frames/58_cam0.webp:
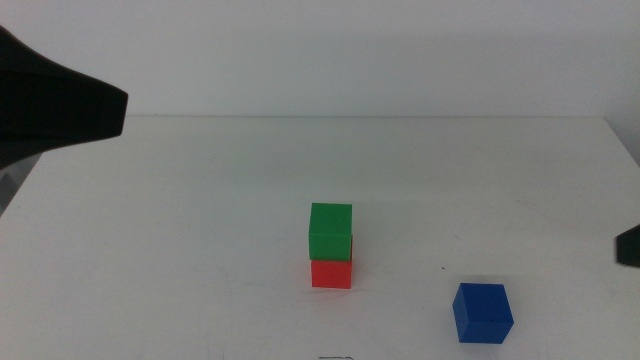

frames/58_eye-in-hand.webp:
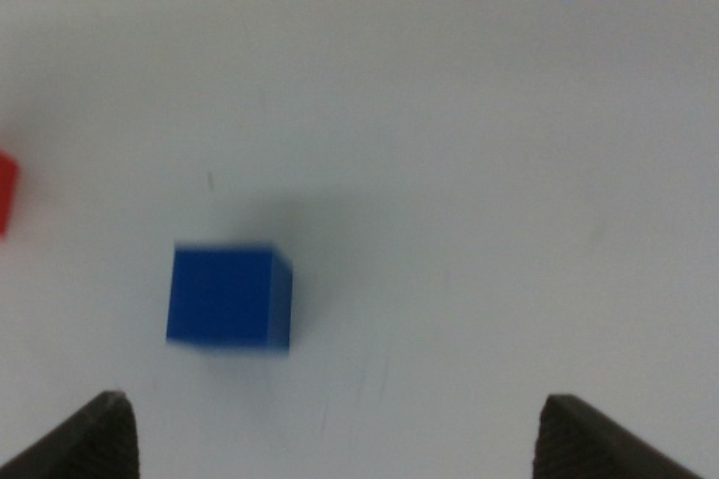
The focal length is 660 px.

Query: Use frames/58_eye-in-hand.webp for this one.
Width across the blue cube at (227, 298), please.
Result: 6.3 centimeters
